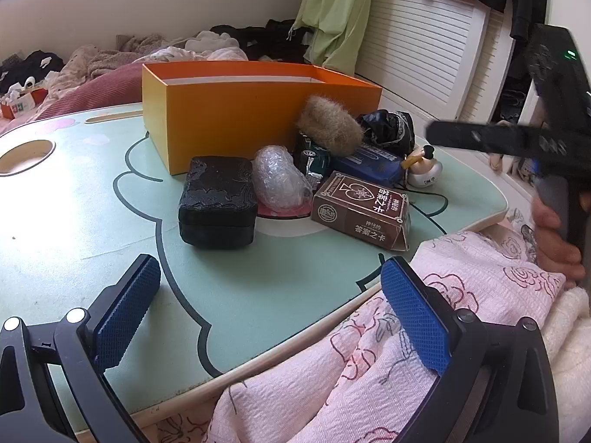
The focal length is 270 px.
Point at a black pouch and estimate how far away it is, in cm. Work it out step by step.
Pixel: (218, 208)
Opposite edges: (179, 201), (256, 204)
Apparent span = sqrt((256 - 179)^2 + (204 - 201)^2) = 77 px
Actual span ≈ 3.6 cm
Distance from the camera = focal length * actual span / apparent span = 270 * 3.6 / 77 = 12.6 cm
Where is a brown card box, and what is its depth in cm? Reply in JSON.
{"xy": [362, 208], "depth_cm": 14.5}
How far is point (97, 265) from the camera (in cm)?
10.9
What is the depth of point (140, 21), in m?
1.039
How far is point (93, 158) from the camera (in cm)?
19.1
